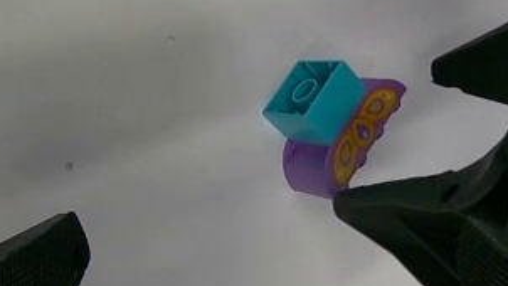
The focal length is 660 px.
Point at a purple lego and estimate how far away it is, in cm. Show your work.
Location: (320, 170)
Edge pixels: (290, 186), (404, 92)
Size in pixels = sqrt((404 - 290)^2 + (186 - 92)^2) = 148 px
Actual size ≈ 6.7 cm
Distance = focal length * actual size / size in pixels = 660 * 6.7 / 148 = 29.9 cm
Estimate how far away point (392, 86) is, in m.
0.295
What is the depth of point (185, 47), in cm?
26.9
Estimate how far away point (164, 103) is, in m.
0.266
